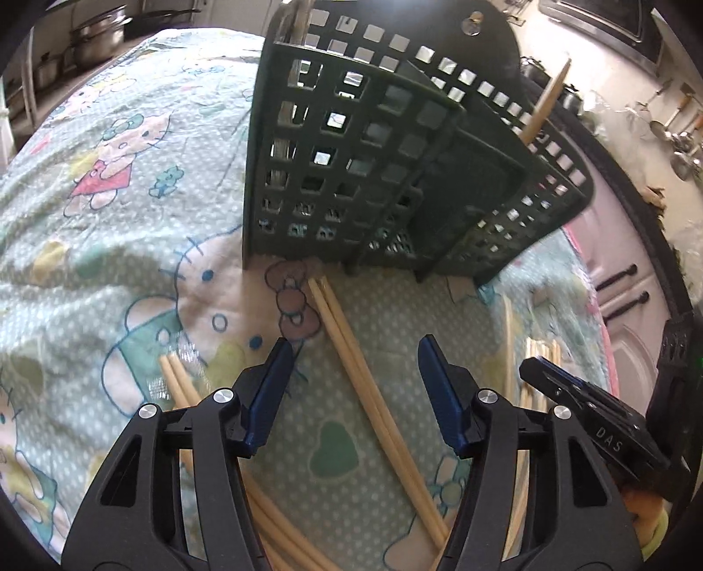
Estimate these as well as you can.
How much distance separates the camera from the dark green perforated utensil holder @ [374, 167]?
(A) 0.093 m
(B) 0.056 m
(A) 0.093 m
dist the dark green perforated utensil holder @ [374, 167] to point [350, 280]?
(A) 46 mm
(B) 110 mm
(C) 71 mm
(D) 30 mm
(C) 71 mm
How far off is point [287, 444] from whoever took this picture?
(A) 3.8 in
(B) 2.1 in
(A) 3.8 in
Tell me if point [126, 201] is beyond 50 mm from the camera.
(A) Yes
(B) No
(A) Yes
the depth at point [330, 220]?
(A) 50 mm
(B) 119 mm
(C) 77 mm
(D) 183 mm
(B) 119 mm
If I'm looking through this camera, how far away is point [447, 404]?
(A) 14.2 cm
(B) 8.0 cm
(B) 8.0 cm
